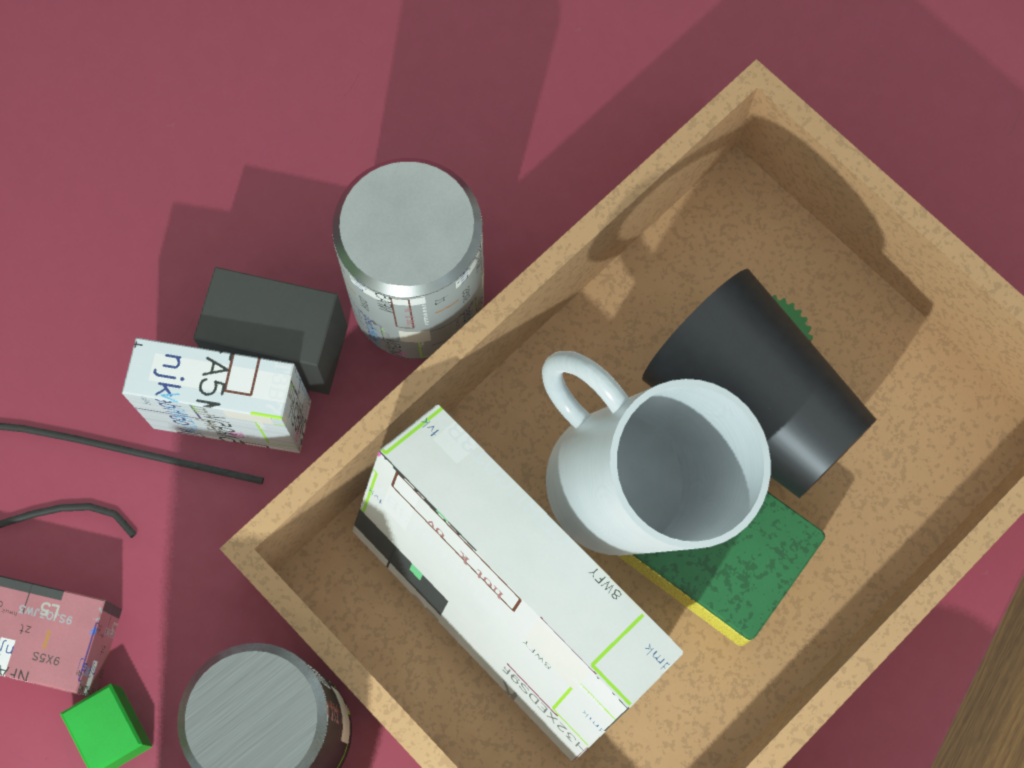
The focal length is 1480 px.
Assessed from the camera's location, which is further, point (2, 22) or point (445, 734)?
point (2, 22)

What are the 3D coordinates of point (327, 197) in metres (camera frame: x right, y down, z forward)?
(-0.106, -0.107, 0.848)

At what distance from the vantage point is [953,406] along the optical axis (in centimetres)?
81.3

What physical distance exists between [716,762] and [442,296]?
27.7 cm

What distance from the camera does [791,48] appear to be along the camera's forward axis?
87.7cm

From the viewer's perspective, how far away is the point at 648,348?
0.82 meters

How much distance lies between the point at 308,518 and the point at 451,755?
142 mm

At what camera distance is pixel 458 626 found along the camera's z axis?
0.75 metres

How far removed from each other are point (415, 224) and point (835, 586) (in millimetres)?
293

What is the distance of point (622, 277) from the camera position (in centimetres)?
83.2

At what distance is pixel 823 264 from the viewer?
836mm

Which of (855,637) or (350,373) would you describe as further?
(350,373)

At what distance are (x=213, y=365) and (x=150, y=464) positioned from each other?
3.63 inches

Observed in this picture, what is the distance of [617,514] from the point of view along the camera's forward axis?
65.1 cm

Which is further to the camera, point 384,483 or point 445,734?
point 445,734

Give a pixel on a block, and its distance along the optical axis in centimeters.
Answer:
[274, 324], 76.7 centimeters

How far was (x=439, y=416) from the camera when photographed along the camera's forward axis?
2.331 ft

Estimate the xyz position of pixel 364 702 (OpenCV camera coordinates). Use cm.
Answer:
(-6.9, 15.0, 69.5)
